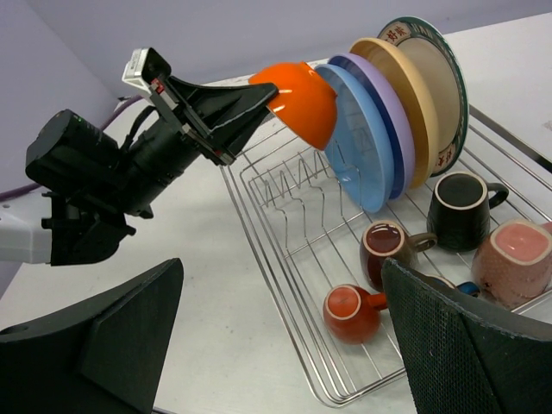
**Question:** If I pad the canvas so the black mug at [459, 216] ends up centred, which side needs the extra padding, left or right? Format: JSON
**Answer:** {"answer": "right"}

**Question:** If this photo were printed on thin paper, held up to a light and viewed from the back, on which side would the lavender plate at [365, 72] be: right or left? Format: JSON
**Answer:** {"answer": "left"}

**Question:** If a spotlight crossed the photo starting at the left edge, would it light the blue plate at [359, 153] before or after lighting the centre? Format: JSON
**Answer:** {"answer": "after"}

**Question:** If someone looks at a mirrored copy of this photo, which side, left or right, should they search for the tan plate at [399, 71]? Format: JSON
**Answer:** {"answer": "left"}

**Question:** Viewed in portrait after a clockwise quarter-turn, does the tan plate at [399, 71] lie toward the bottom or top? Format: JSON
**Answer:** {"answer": "bottom"}

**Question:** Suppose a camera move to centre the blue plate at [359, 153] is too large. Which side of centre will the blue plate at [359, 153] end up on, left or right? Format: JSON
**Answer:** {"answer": "left"}

